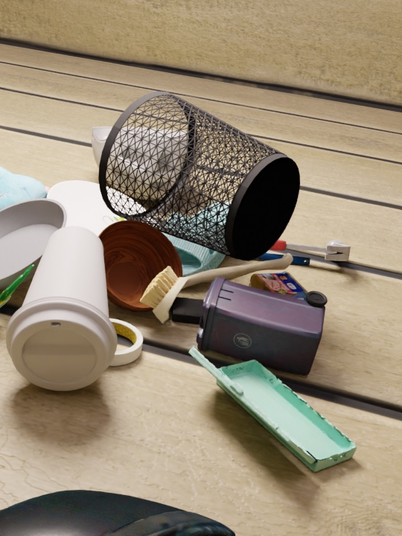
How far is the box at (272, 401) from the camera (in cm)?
80.5
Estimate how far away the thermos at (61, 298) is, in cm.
87.5
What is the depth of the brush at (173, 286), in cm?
102.0
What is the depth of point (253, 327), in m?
0.896
